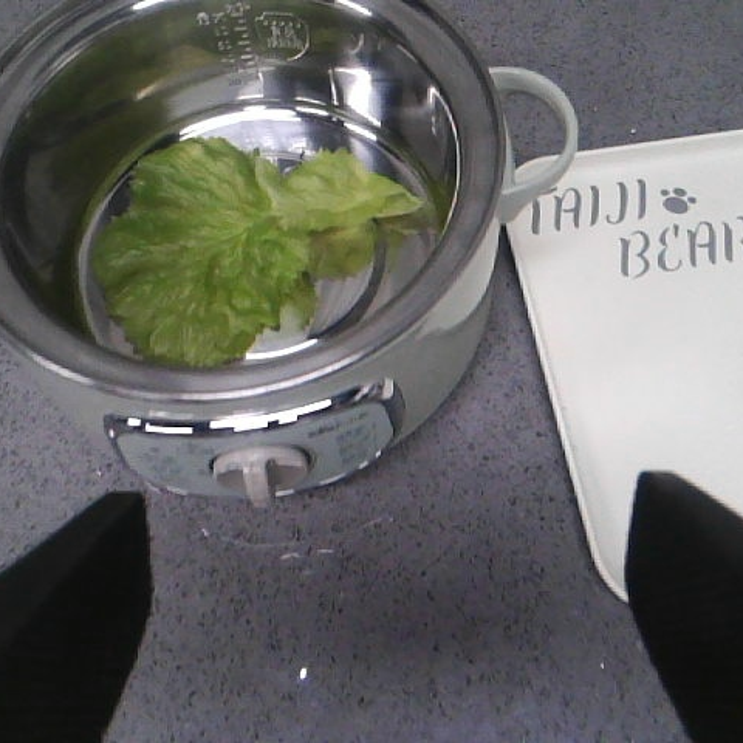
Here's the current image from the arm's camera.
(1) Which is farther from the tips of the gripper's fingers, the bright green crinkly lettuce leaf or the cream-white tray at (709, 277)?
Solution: the cream-white tray
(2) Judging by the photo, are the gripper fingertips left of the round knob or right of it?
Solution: right
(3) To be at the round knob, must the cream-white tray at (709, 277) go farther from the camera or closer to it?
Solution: closer
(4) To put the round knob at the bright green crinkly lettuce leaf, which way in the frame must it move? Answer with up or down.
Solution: up
